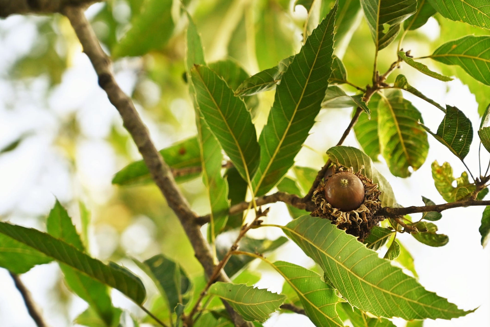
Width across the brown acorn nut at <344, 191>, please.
20 millimetres
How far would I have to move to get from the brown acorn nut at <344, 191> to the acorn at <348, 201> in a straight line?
6 millimetres
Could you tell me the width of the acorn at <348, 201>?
35 millimetres
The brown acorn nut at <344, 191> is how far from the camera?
286 millimetres
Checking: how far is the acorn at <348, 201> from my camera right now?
287 millimetres
